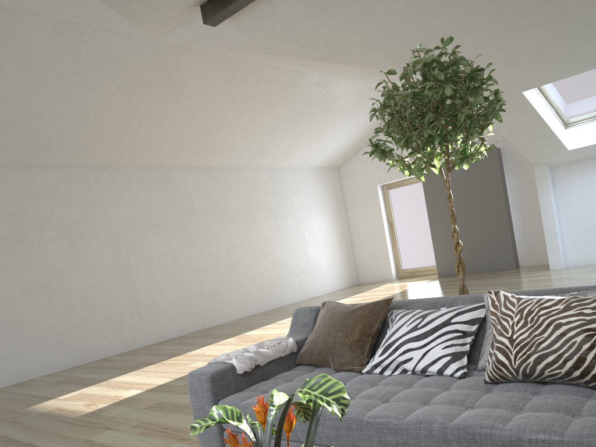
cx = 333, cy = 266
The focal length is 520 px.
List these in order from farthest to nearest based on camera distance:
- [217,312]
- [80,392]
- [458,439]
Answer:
[217,312] → [80,392] → [458,439]

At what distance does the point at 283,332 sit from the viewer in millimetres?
6886

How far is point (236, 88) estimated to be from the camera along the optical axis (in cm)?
743

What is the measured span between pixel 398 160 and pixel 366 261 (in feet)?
29.7

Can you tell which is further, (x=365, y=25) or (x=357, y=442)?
(x=365, y=25)

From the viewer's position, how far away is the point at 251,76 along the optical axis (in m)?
7.35

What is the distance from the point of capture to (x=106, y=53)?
18.9 ft

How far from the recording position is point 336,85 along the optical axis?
340 inches

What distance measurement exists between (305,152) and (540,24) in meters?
5.85

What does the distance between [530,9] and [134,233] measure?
6124 mm

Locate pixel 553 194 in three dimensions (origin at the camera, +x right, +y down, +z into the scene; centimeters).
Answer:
(355, -116, 833)

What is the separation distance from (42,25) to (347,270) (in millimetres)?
7954

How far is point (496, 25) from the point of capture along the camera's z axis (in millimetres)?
5319

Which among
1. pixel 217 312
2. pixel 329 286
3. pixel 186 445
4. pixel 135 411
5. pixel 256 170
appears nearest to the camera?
pixel 186 445

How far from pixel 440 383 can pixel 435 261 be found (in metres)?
9.18

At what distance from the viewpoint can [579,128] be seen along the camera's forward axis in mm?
7632

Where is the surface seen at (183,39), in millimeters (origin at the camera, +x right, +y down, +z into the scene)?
(-1703, -2576, 5861)

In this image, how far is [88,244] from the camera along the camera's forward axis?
7410 mm

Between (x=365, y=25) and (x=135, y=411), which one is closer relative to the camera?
(x=135, y=411)

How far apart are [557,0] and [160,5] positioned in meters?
3.70

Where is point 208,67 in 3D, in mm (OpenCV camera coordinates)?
(-1640, -2599, 6742)

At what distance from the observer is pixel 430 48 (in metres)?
5.73
